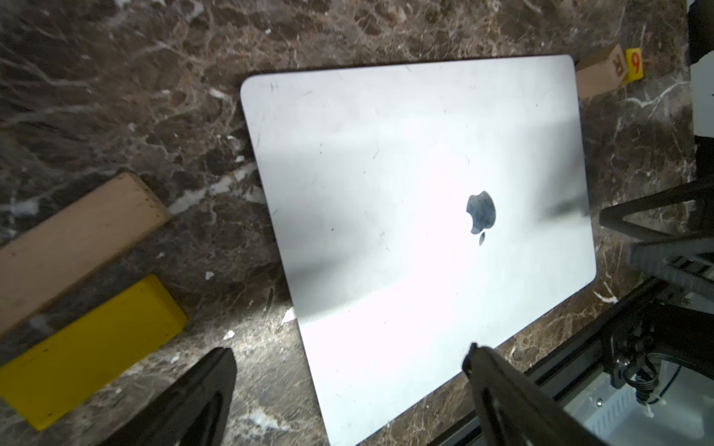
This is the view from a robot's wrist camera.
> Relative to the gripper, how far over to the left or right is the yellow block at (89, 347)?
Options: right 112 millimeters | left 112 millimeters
left 112 millimeters
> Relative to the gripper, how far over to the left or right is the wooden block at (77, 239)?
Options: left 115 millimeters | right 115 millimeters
left 115 millimeters
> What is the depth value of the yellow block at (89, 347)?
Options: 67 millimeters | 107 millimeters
107 millimeters
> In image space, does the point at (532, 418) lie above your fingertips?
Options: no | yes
no
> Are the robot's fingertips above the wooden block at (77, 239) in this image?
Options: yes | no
no
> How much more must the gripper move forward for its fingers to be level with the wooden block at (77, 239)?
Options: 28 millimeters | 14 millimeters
28 millimeters
